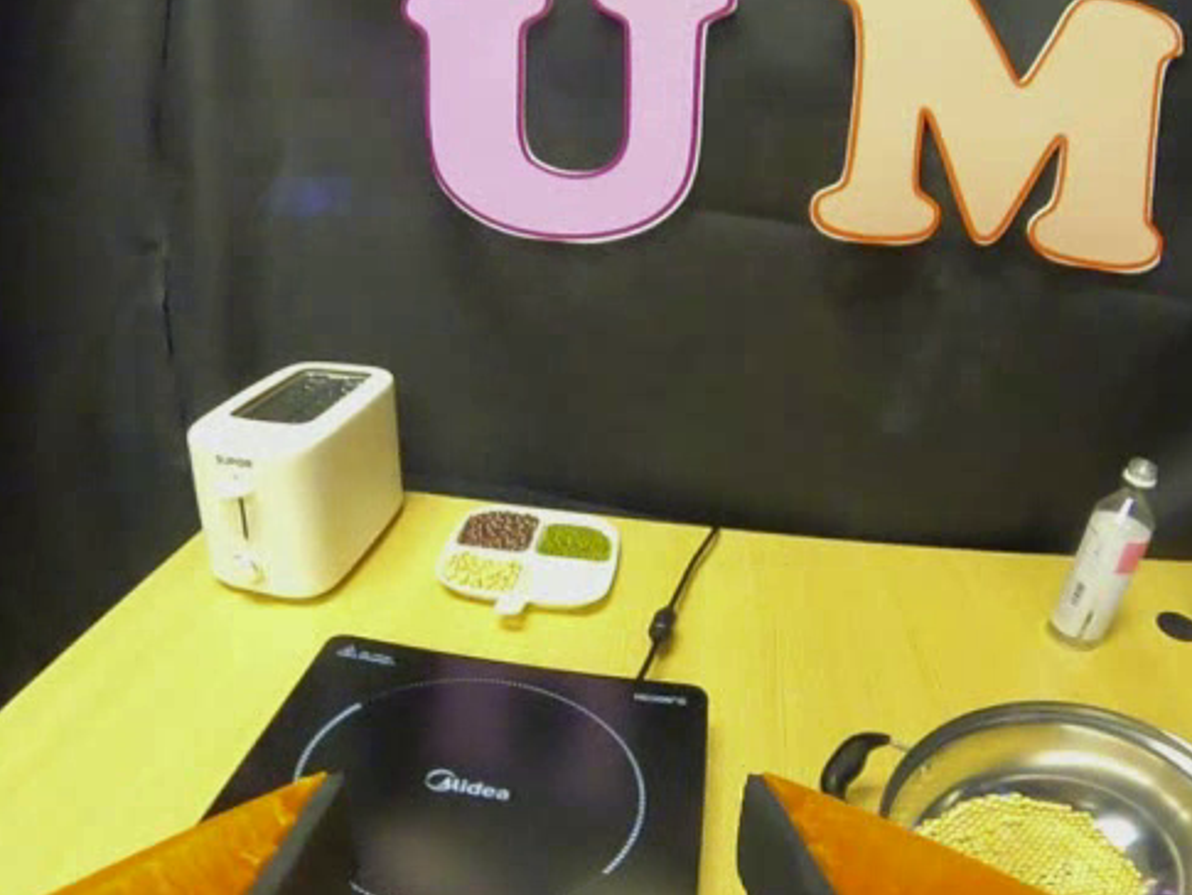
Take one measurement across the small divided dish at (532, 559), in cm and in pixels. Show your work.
True size: about 15.9 cm
Edge pixels: (438, 561), (615, 561)
Size in pixels = 615 - 438 = 177 px
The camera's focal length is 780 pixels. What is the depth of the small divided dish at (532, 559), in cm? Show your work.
Distance from the camera = focal length * true size / size in pixels = 780 * 15.9 / 177 = 70.1 cm
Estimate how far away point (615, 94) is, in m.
0.64
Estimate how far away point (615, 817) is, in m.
0.38
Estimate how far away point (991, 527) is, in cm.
70.8
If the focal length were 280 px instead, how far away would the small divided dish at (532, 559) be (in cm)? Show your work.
Distance from the camera = focal length * true size / size in pixels = 280 * 15.9 / 177 = 25.2 cm
